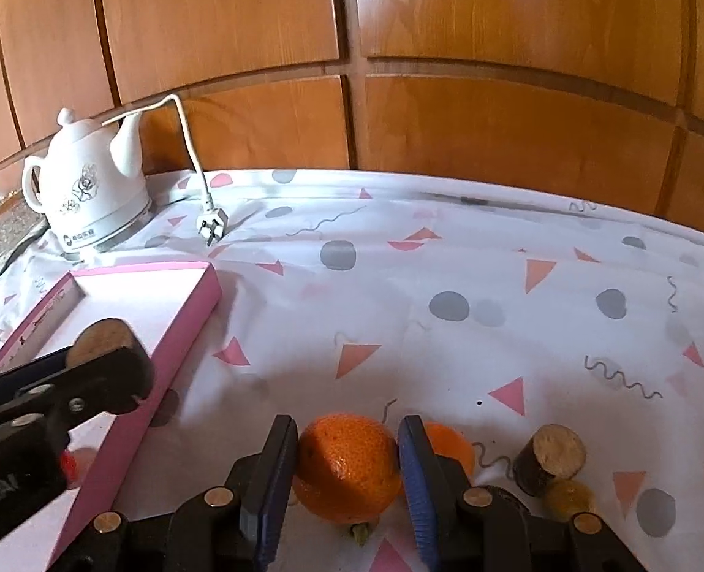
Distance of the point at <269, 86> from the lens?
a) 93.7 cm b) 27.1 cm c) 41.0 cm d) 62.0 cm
c
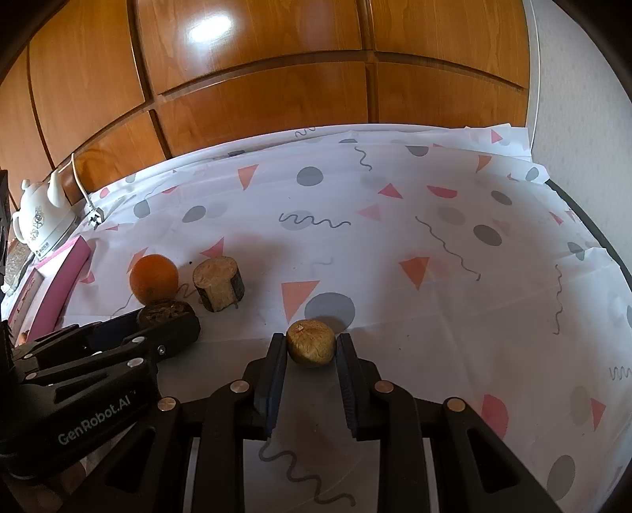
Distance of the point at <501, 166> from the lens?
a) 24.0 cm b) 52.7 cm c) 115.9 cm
a
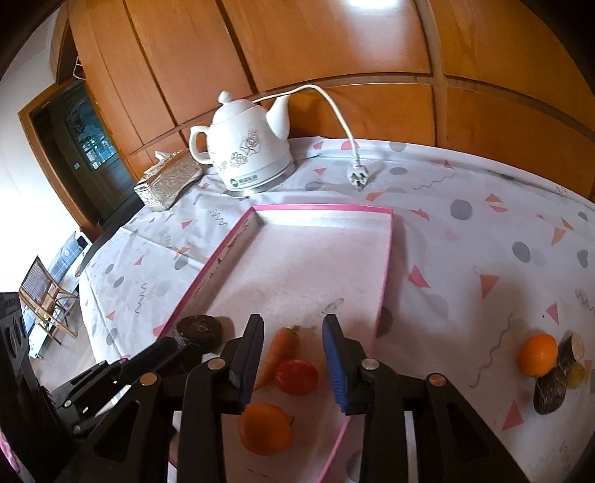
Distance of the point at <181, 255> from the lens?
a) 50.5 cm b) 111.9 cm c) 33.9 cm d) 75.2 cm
c
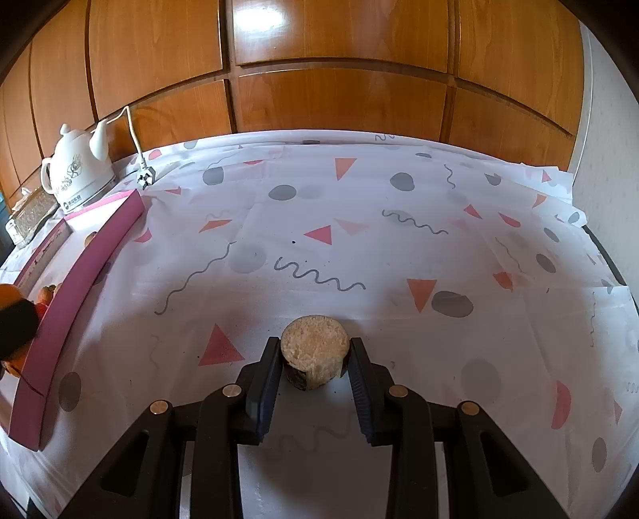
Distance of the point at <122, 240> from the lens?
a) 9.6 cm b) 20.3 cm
b
